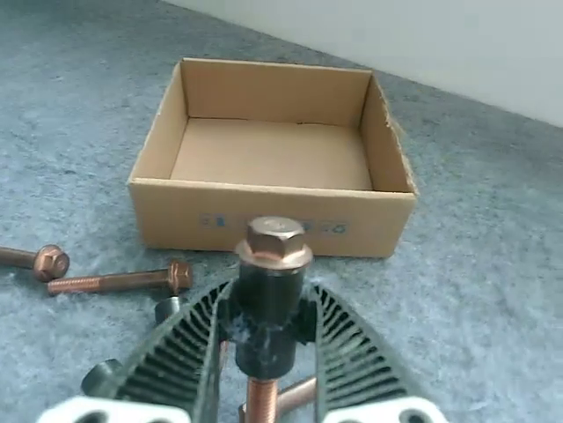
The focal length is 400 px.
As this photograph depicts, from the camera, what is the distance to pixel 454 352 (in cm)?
21.3

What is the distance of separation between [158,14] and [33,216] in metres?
0.37

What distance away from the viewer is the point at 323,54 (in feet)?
1.52

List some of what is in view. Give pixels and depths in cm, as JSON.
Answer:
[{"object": "black sleeve", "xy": [267, 304], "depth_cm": 10.4}, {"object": "cardboard box", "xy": [264, 199], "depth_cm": 21.4}, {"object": "copper bolt", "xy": [274, 243], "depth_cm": 9.8}]

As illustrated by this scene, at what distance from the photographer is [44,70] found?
1.294ft

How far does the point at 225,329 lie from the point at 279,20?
17.66 inches

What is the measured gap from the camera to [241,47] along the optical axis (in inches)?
18.31

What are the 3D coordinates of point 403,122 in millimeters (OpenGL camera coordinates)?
(104, 83, -372)

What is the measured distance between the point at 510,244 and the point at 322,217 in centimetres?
14.2

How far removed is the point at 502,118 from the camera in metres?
0.38

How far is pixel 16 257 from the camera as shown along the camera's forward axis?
22.2 centimetres

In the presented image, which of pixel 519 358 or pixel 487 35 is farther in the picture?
pixel 487 35

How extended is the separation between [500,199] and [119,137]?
305 mm

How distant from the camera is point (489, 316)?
23.0 cm

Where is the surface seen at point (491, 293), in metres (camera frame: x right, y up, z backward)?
(0.121, -0.050, -0.242)

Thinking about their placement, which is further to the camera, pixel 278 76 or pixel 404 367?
pixel 278 76

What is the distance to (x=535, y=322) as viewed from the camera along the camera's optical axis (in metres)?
0.23

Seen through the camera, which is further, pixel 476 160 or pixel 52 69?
pixel 52 69
